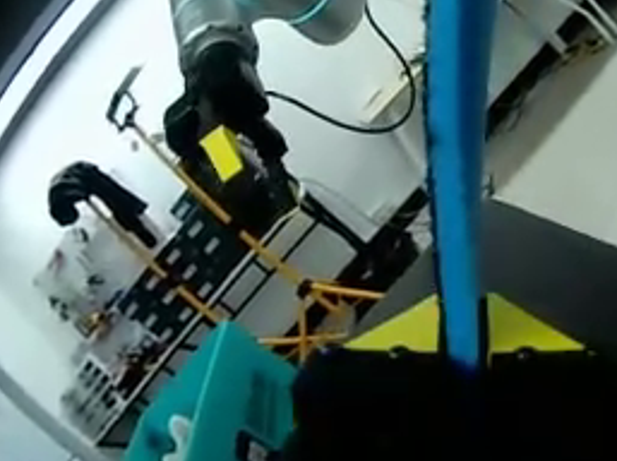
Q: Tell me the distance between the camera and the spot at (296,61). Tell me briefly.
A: Around 3.00 m.
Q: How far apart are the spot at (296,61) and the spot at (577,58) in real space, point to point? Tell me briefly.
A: Somewhere around 1.80 m.
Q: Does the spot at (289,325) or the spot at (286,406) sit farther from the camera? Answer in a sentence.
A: It's the spot at (289,325).
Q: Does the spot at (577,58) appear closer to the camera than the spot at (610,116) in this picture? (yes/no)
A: no
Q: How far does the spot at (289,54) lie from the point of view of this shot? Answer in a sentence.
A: The depth is 2.99 m.
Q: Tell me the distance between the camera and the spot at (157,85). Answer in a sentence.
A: It's about 3.04 m away.
